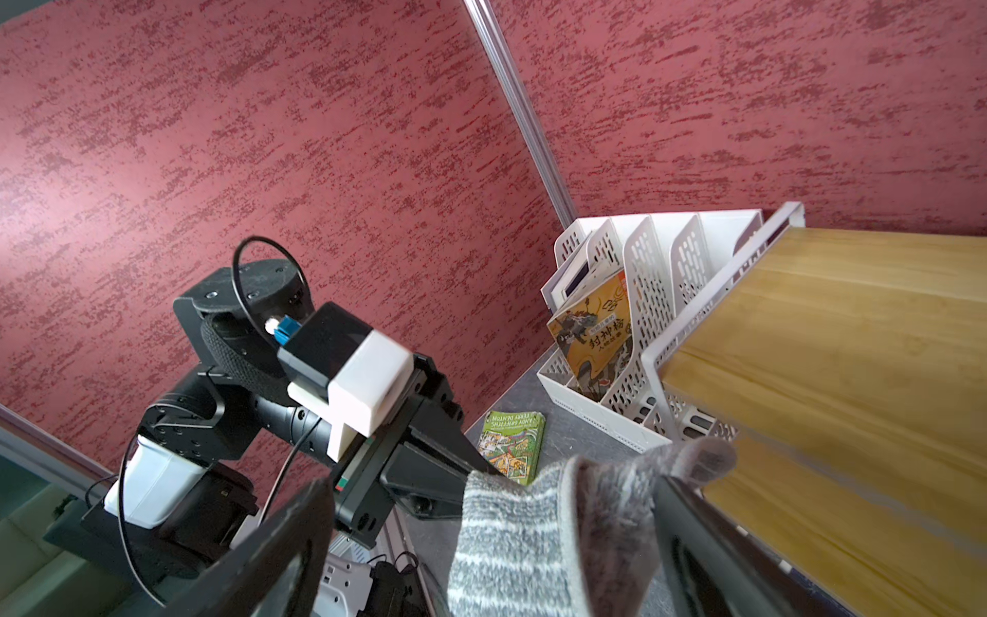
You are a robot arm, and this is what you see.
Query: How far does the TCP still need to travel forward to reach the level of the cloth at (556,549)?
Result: about 0.8 in
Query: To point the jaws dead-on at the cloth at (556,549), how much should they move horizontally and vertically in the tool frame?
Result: 1.1 in right and 2.2 in down
